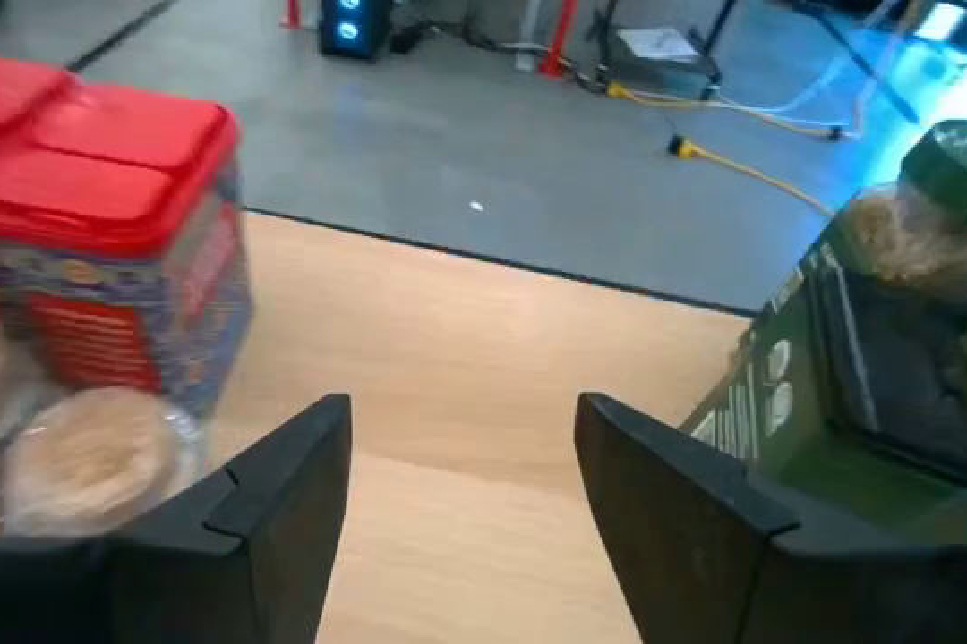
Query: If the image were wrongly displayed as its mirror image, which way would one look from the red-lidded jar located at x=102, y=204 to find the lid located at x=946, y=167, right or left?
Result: Left.
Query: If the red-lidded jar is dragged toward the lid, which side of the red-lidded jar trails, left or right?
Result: Left.
